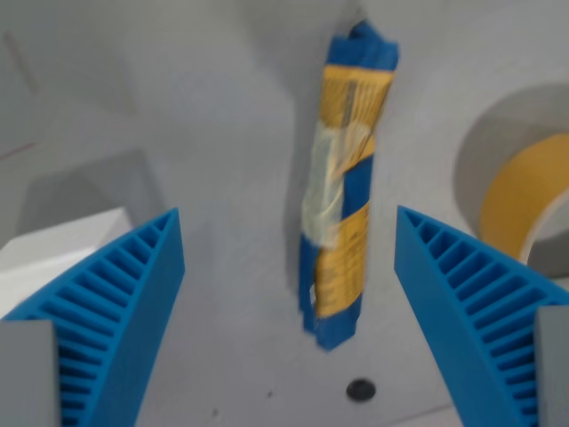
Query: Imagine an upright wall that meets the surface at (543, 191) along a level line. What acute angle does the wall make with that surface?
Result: 0°
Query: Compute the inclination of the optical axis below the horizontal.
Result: 68°
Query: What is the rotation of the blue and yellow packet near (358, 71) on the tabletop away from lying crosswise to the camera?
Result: 88°
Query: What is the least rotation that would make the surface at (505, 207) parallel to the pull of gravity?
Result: 0°
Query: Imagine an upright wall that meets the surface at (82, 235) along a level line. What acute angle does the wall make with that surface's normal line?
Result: 86°
